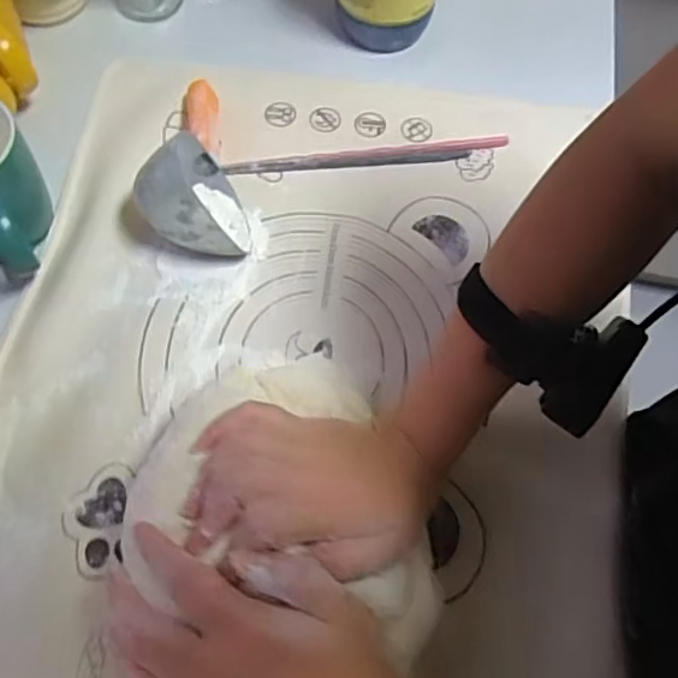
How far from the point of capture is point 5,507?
1.342 feet

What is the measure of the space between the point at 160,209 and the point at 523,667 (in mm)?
360

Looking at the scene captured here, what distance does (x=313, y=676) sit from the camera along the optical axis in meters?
0.311

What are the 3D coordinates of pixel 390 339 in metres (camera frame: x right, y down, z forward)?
(0.036, 0.000, 0.478)

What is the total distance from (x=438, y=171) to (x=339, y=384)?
0.717 feet

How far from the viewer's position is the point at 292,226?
20.21 inches

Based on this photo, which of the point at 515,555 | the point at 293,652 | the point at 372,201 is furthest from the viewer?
the point at 372,201

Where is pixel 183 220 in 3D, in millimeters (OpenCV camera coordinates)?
(-104, -79, 449)

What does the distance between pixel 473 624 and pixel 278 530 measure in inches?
6.15

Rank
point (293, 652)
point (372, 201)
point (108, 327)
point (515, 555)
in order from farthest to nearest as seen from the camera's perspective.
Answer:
point (372, 201) → point (108, 327) → point (515, 555) → point (293, 652)

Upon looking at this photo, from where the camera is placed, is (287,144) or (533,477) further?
(287,144)

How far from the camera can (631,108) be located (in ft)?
1.020

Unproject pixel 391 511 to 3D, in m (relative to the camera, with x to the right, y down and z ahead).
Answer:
(0.027, 0.088, 0.345)

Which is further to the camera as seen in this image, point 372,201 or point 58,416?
point 372,201

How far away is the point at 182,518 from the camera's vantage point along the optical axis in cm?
34.7

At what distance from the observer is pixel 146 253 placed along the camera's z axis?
498 millimetres

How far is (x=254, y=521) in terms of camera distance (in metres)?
0.318

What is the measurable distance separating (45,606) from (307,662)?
0.583ft

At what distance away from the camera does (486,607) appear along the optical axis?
40.5cm

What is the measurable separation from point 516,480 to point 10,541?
0.310m

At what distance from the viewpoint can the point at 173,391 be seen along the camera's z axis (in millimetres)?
450

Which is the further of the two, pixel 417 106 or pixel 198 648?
pixel 417 106
